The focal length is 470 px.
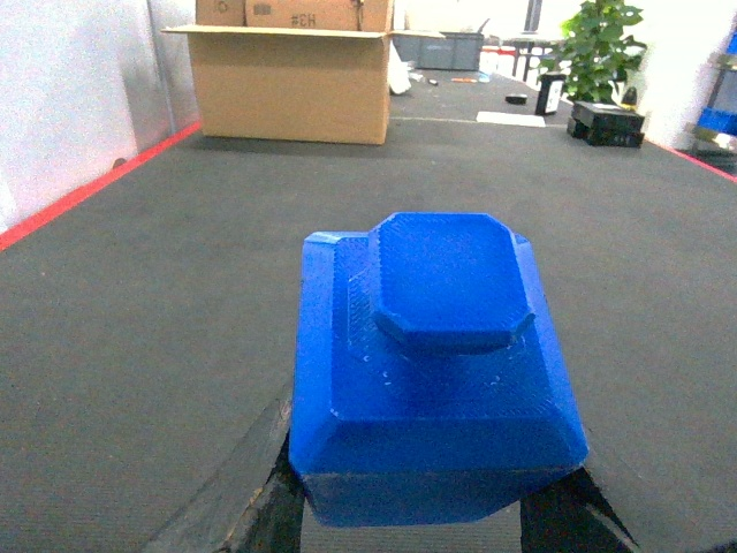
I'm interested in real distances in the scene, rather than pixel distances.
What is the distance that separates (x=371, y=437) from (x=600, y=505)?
33 millimetres

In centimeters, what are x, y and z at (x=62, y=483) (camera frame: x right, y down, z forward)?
(-22.1, 13.6, 32.4)

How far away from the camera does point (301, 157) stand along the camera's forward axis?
103.6cm

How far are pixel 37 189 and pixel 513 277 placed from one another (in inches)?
35.41

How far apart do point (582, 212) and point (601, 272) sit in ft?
0.78

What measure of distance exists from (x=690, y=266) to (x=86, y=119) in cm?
103.9

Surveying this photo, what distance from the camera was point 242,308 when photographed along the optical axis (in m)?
0.52

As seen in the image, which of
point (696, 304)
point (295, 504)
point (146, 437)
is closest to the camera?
point (295, 504)

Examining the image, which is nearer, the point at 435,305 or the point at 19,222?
the point at 435,305

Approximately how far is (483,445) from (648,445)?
1.223 feet

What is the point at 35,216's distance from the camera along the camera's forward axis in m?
0.74

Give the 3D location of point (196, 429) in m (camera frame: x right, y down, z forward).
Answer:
(-0.145, 0.112, 0.369)

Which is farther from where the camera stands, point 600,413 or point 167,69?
point 167,69

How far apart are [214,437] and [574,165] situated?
3.279 ft

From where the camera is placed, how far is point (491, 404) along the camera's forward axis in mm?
68

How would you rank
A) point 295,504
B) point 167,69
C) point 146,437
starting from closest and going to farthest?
point 295,504 < point 146,437 < point 167,69

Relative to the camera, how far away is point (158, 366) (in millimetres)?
429

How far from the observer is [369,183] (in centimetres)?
90.2

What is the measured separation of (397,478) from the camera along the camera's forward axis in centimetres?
6.9

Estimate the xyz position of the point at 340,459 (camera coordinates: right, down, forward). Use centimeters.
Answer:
(-0.6, 2.5, 6.8)

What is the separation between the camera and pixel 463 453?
67 millimetres

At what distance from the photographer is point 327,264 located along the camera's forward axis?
0.236 ft

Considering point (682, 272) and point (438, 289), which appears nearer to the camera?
point (438, 289)
